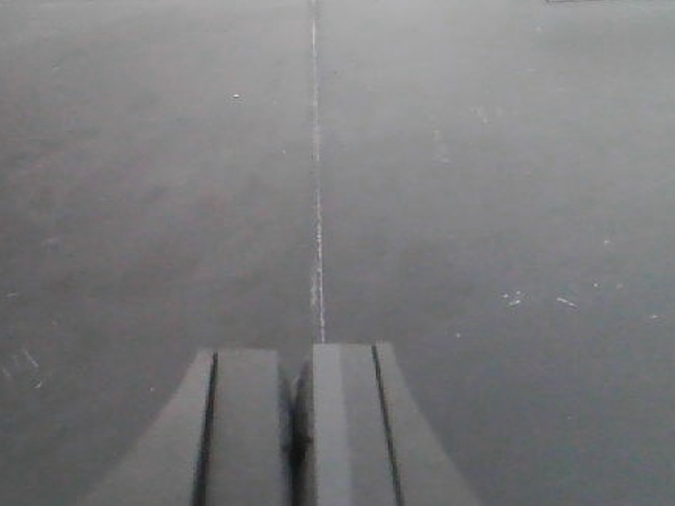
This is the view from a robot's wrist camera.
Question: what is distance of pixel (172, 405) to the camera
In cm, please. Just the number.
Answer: 9.8

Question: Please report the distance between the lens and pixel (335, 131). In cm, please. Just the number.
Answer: 43.7

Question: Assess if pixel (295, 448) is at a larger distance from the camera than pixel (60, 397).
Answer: No

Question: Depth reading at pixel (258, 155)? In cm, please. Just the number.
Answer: 41.8

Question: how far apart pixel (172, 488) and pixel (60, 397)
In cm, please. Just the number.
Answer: 22.6

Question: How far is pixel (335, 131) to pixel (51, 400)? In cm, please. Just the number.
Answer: 22.5

